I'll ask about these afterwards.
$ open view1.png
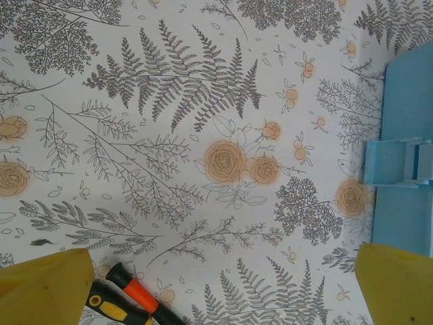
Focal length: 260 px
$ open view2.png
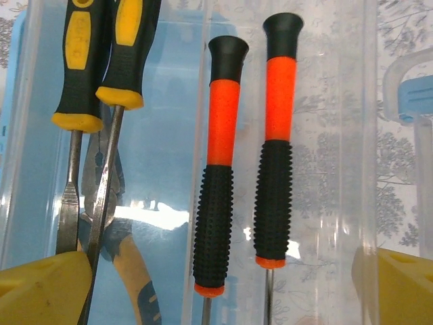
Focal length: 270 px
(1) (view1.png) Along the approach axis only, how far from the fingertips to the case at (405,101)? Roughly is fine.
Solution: about 197 mm
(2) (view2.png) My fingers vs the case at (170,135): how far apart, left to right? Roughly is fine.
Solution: left: 45 mm
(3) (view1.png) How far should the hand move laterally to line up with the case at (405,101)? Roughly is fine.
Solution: right: 187 mm
